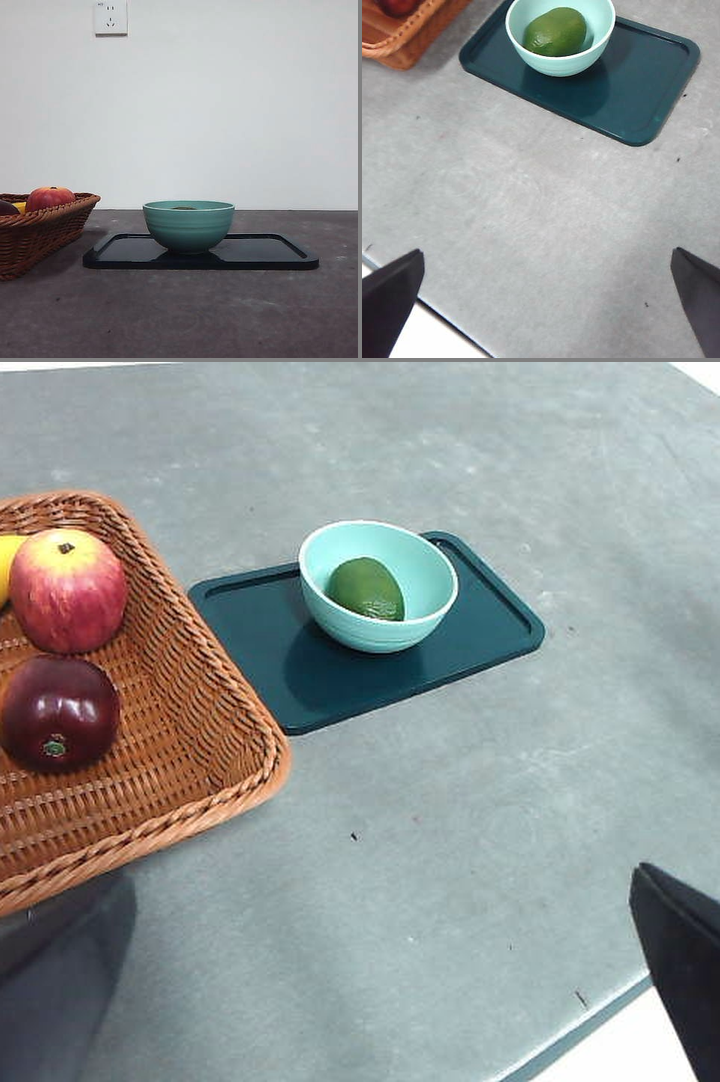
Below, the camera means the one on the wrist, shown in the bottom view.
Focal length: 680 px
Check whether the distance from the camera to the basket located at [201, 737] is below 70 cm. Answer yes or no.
yes
